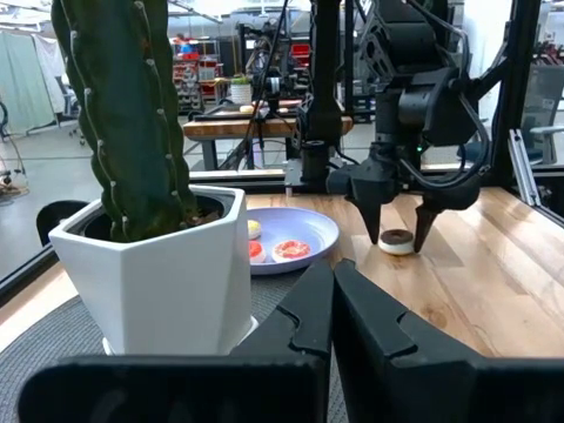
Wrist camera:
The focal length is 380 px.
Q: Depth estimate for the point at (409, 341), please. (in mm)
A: 61 mm
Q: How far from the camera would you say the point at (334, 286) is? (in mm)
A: 87 mm
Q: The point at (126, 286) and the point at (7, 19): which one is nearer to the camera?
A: the point at (126, 286)
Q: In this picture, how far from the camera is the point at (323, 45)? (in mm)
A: 629 mm
